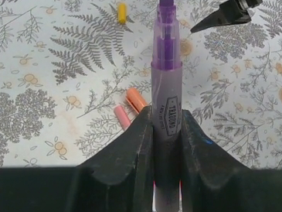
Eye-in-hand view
Is the purple pen at pixel (166,68) nearer the camera than the point at (274,0), or is it the reverse? Answer in a sentence.
The purple pen at pixel (166,68) is nearer.
what depth is the point at (259,129) at
I need it in centimetres. Answer in a sentence.
That's 45.8 cm.
depth from camera for the point at (76,44)
I need it in centimetres. Tell me briefly.
42.9 cm, roughly.
What's the depth of the point at (126,65) in this frame (centimetres)? Tell me briefly.
Roughly 43.8 cm.
Estimate how far from the lens the point at (104,32) is. I need it in centimetres. Tell me briefly.
Maybe 44.8 cm.
depth check: the point at (156,30) beyond the point at (118,79)?
Nope.
